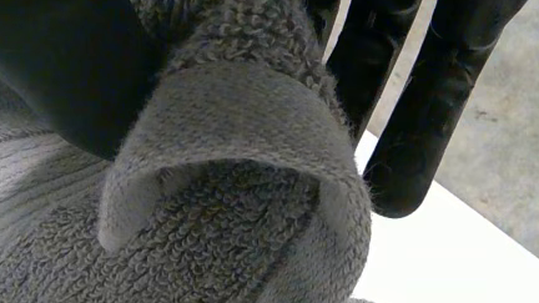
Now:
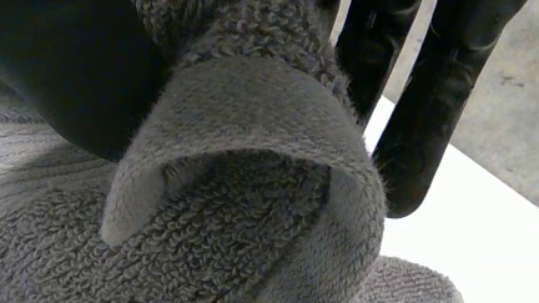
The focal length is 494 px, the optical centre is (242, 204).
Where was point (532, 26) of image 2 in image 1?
[503, 65]
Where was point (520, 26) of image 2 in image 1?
[493, 64]
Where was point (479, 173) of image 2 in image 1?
[455, 205]
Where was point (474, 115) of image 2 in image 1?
[450, 148]
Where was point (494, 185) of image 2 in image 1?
[469, 216]
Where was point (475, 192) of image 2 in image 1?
[450, 224]
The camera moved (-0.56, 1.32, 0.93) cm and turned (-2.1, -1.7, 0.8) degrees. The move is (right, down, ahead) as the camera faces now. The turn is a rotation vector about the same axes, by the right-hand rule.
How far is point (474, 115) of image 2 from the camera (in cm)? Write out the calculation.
In image 1: (450, 148)
Lens distortion: small
Corrected for the turn = (450, 148) rotated by (2.1, 1.7, -0.8) degrees = (468, 126)
Parallax in y = 126 - 115 = 11 px
Pixels from centre = 126 - 204 = -78 px
Depth = (focal length × move down - pixels from centre × move ahead) / parallax = (494 × 1.32 - (-78) × 0.93) / 11 = (652.08 - (-72.54)) / 11 = 724.62 / 11 = 65.9 cm
